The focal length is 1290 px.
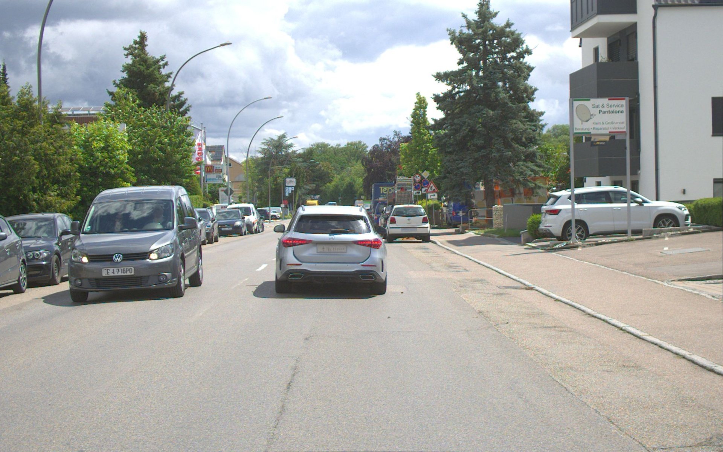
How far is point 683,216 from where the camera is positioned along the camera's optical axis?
37.3 m

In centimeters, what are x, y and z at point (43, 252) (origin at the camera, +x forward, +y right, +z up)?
(2448, -600, -58)

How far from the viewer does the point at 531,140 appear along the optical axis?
6461 centimetres

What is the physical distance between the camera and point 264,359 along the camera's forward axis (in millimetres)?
12496

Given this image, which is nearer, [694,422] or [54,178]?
[694,422]

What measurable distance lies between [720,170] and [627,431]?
37.1 metres

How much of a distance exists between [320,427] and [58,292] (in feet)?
47.5

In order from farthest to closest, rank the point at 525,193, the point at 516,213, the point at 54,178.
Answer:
1. the point at 525,193
2. the point at 516,213
3. the point at 54,178

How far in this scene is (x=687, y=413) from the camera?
31.2ft

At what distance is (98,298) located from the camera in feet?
68.6

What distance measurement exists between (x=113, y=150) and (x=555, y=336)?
36.3m

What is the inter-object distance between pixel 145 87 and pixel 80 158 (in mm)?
37988

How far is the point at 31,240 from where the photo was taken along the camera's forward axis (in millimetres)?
22768

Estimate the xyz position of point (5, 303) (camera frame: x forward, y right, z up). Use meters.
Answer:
(20.26, -5.55, -1.28)

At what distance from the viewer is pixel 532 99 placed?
6606cm

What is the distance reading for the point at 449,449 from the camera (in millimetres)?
8142

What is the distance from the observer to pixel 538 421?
29.4 ft

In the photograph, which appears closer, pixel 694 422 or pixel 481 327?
pixel 694 422

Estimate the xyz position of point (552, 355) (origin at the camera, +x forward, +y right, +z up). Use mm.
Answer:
(12920, 1937, -1328)

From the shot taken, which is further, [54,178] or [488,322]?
[54,178]

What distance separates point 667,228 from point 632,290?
52.4 ft

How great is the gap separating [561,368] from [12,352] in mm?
5563

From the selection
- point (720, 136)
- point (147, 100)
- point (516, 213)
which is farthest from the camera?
point (147, 100)
